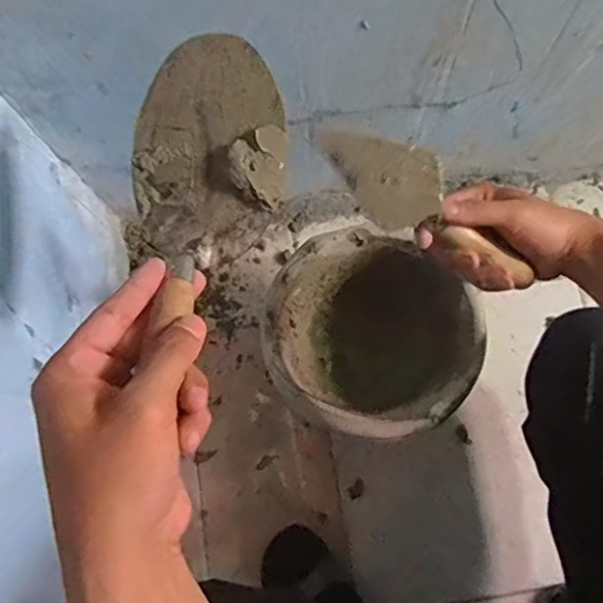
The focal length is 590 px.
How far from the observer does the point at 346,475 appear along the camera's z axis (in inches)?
32.51

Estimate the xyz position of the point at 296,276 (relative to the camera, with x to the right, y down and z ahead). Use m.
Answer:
(-0.006, -0.031, 0.719)

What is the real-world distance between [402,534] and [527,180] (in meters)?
0.557

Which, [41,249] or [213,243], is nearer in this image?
[213,243]

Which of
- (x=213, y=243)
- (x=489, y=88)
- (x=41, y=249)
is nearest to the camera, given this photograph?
(x=213, y=243)

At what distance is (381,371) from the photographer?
0.876 meters

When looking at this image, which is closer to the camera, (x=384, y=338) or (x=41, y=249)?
(x=41, y=249)

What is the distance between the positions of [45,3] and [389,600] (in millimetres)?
774

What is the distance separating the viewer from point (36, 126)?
1.988 ft

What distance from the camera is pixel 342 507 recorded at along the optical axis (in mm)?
816

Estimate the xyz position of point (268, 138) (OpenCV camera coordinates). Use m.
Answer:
(-0.022, -0.111, 0.396)

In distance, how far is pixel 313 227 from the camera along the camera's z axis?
0.913 metres

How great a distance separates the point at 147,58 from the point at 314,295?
1.259 ft

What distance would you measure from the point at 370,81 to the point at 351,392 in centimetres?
44.7

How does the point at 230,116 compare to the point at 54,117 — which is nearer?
the point at 230,116

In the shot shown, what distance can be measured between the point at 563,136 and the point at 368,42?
39.6 centimetres

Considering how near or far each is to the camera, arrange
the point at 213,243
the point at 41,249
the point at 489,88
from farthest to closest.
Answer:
1. the point at 489,88
2. the point at 41,249
3. the point at 213,243

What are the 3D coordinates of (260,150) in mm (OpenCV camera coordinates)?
(-27, -102, 394)

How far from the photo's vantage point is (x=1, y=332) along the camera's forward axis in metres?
0.496

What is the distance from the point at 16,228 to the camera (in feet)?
1.812

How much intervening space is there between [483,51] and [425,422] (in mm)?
404

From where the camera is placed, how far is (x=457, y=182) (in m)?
0.907

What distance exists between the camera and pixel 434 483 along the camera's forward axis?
82.2cm
